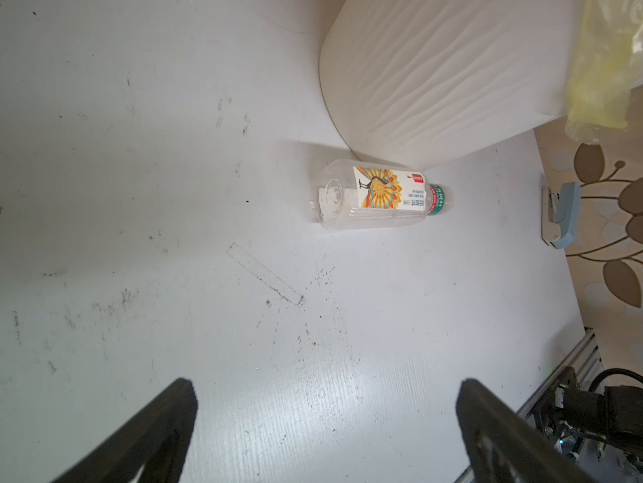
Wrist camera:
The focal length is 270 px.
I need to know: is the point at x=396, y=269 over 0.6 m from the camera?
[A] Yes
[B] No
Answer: B
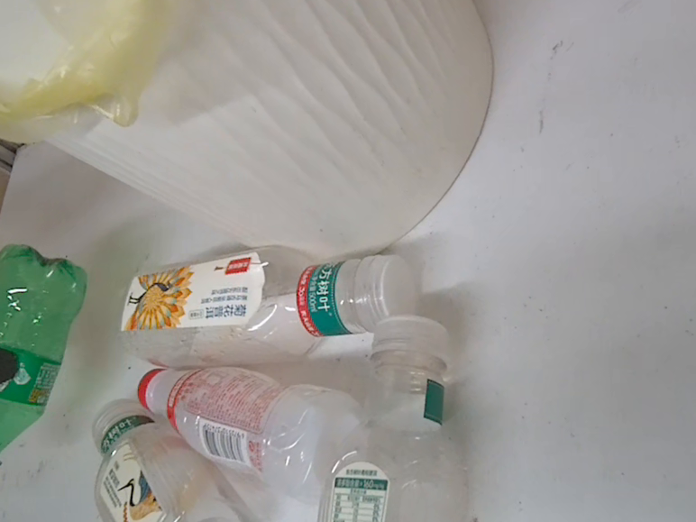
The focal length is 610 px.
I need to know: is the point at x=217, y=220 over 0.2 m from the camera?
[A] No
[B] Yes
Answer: B
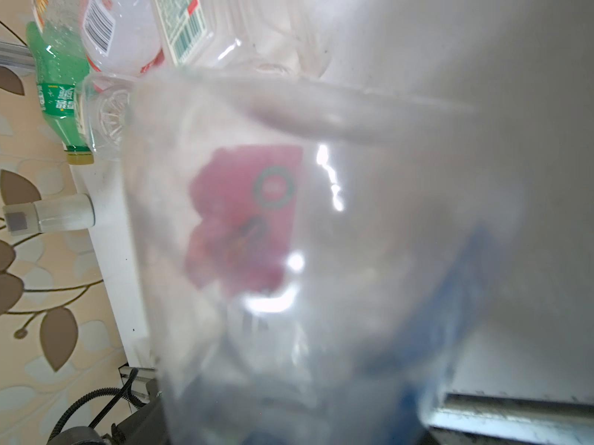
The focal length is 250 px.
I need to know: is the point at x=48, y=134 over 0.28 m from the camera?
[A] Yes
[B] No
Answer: A
